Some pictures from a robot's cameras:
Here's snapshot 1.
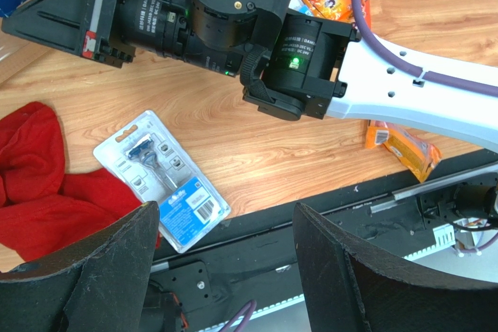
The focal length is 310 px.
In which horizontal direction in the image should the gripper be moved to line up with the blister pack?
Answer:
left
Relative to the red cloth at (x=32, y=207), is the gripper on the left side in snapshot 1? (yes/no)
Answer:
no
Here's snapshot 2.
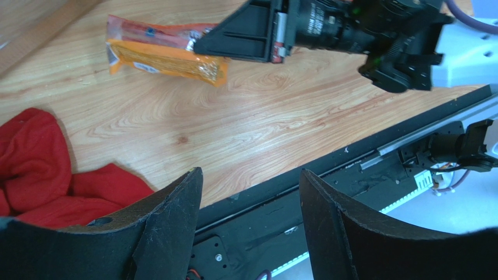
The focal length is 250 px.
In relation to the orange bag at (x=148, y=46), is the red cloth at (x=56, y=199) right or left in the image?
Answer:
left
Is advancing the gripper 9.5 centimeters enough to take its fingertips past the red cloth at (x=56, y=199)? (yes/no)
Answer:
yes
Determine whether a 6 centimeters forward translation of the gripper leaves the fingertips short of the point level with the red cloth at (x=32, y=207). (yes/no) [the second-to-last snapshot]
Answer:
yes
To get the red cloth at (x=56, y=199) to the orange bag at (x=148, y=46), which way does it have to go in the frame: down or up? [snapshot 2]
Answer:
up
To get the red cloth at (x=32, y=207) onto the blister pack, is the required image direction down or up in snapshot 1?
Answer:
up
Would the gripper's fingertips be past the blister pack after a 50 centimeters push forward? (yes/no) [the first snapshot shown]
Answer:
yes
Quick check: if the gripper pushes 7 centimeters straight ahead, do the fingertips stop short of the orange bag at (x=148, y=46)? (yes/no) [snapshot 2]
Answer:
yes
